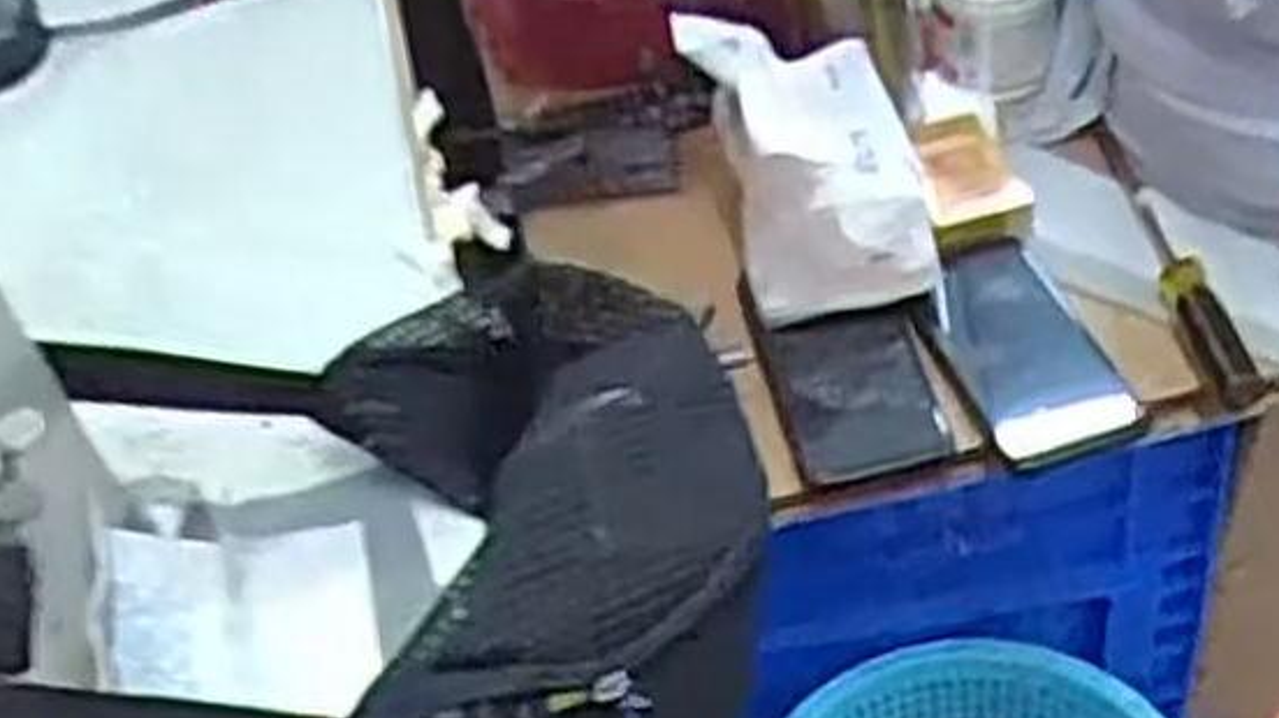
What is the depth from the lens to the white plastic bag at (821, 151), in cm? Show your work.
Edge pixels: (699, 15), (796, 324)
Real size across the view: about 16.9 cm
Size in pixels = sqrt((796 - 699)^2 + (324 - 15)^2) = 324 px
Focal length: about 1770 px
Distance = focal length * real size / size in pixels = 1770 * 16.9 / 324 = 92.3 cm
